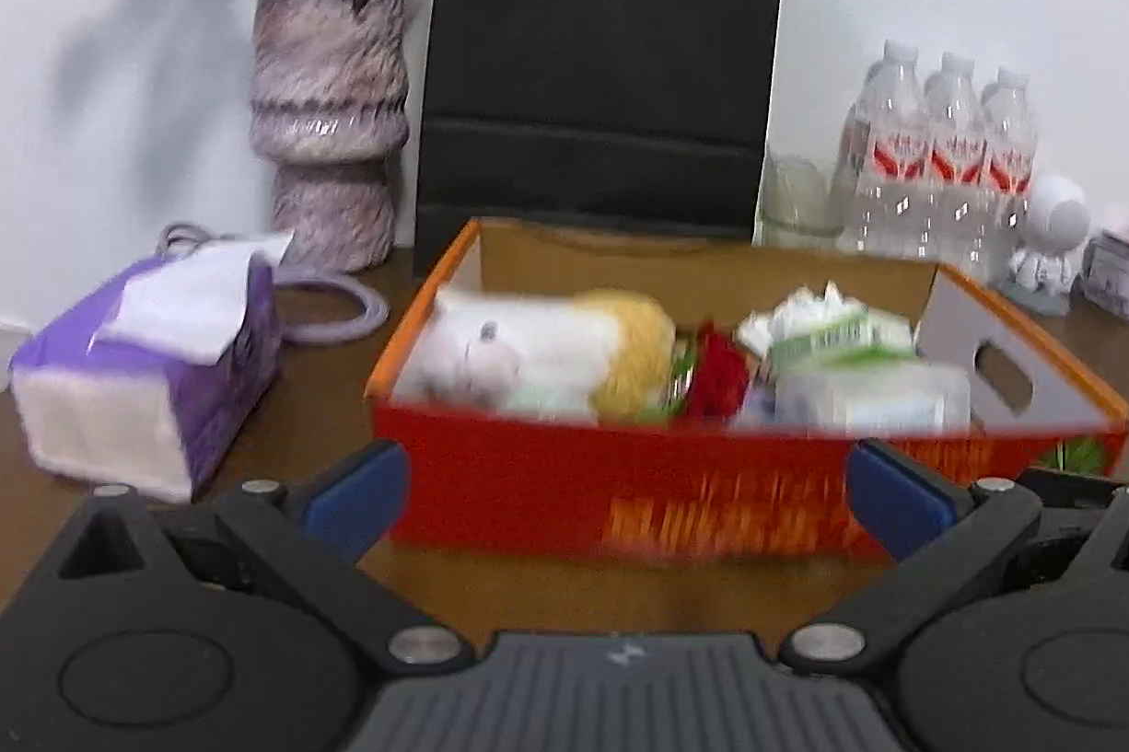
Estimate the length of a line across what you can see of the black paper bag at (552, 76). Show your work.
Actual size ≈ 25.1 cm
Edges: (425, 65), (770, 95)
Apparent size = √((770 − 425)² + (95 − 65)²) = 346 px
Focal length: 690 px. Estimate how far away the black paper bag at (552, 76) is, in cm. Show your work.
Distance = focal length × actual size ÷ apparent size = 690 × 25.1 ÷ 346 = 50.1 cm
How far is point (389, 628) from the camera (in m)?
0.061
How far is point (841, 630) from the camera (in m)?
0.062
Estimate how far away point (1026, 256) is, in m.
0.620
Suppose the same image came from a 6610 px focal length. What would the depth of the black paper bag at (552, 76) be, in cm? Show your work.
Distance = focal length × actual size ÷ apparent size = 6610 × 25.1 ÷ 346 = 479.5 cm
